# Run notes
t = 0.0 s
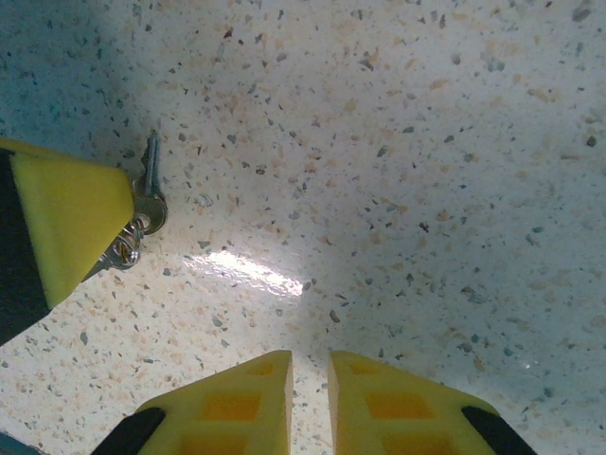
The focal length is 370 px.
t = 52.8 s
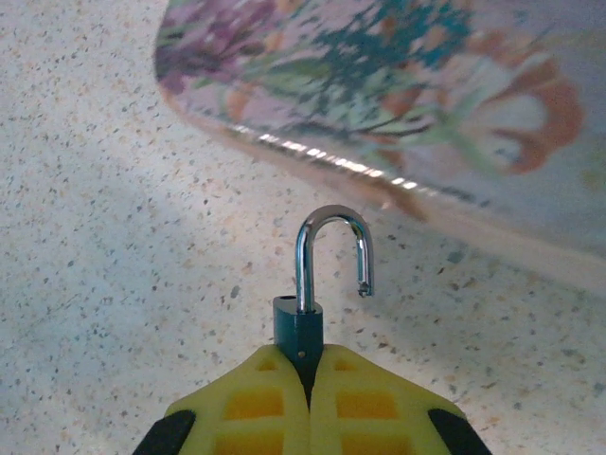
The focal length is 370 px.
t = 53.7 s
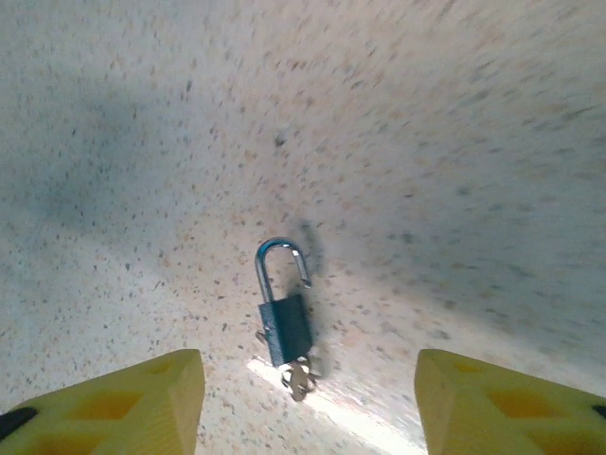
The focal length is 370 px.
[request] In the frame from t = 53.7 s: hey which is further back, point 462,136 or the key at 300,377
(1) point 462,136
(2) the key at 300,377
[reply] (2)
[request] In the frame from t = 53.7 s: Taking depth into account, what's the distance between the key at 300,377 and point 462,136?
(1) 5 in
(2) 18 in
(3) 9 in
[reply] (1)
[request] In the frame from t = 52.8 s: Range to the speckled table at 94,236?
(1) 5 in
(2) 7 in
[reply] (2)
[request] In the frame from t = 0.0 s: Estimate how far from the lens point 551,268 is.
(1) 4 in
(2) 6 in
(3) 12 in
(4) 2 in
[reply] (1)
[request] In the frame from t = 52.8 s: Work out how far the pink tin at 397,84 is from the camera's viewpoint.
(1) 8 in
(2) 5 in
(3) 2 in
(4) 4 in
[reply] (2)
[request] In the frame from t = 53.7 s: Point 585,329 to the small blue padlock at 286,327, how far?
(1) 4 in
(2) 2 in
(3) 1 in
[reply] (1)
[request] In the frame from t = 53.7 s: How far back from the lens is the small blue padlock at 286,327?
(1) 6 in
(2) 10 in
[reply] (1)
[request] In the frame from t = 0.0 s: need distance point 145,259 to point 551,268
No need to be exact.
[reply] 5 in
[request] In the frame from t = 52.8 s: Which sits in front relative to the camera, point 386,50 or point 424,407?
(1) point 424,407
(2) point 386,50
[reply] (1)
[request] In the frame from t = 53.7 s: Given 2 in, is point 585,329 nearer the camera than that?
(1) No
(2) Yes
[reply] (1)
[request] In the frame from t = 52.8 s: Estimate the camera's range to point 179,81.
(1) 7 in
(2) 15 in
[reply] (1)
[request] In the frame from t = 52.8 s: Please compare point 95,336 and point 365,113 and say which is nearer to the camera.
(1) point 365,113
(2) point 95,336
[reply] (1)
